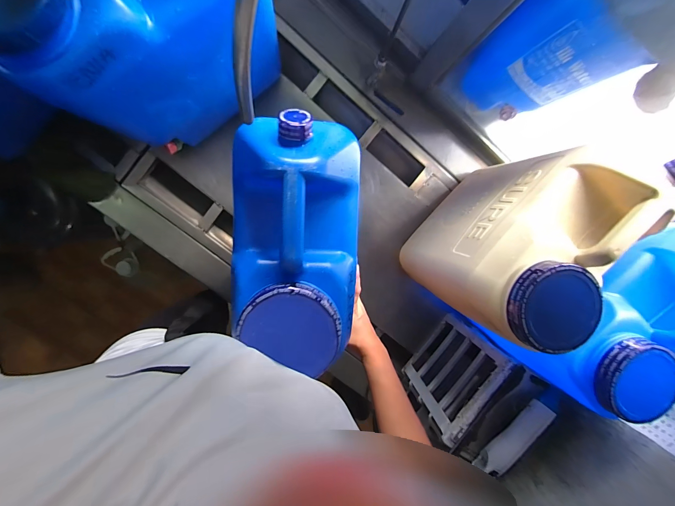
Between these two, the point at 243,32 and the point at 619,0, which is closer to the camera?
the point at 243,32

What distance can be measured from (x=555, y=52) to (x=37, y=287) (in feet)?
5.582

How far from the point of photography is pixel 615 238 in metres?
0.383

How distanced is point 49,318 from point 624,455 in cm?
181.8

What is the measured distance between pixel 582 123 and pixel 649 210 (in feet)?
3.715

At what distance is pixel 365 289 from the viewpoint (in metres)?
0.832

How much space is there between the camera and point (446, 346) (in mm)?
754

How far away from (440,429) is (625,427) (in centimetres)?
29.7

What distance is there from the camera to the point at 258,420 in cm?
25.7

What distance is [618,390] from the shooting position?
0.422 m

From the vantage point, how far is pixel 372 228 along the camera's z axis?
0.799 meters

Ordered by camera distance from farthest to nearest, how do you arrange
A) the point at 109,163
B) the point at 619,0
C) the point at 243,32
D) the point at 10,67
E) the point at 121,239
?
1. the point at 121,239
2. the point at 109,163
3. the point at 619,0
4. the point at 10,67
5. the point at 243,32

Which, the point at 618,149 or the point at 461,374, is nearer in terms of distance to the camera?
the point at 461,374

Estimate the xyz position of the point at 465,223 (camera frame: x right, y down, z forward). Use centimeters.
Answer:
(23.1, -5.2, 54.7)

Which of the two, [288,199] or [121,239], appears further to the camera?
[121,239]

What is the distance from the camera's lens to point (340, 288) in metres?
0.386

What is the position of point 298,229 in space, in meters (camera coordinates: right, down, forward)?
(-0.043, -0.026, 0.337)

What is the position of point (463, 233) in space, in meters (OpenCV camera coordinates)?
(0.221, -0.035, 0.531)

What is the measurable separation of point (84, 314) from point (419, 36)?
5.314 ft

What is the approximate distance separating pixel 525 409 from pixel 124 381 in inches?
25.57

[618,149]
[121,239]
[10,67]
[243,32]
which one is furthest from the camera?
[618,149]

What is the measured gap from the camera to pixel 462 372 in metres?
0.657

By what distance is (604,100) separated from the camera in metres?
1.126
